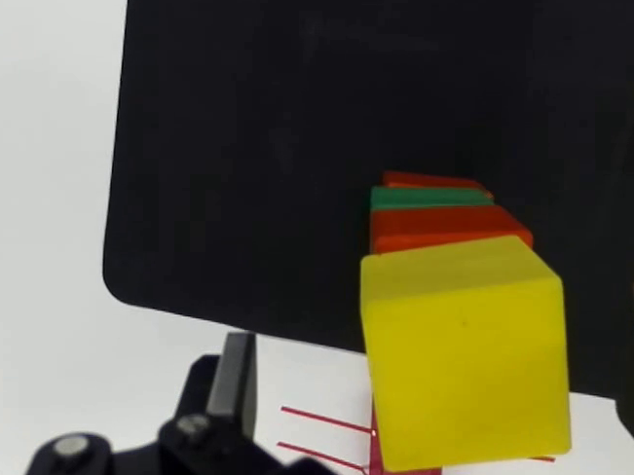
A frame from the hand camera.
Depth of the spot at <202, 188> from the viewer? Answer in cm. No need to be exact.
37
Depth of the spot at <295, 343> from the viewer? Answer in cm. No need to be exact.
39
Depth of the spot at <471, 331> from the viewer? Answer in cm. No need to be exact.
17
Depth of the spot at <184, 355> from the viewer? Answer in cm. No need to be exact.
40
